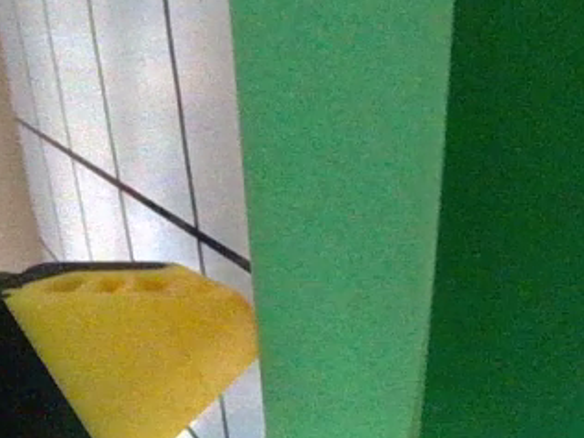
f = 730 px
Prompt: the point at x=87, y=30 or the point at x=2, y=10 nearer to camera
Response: point at x=87, y=30

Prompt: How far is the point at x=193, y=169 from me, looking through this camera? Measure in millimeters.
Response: 242

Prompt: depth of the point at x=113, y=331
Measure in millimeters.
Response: 183

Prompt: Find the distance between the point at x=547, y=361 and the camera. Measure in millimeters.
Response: 85

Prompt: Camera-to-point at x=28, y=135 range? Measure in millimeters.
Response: 561

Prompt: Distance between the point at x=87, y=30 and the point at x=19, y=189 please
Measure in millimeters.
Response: 378

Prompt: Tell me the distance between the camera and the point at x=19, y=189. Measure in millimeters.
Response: 673

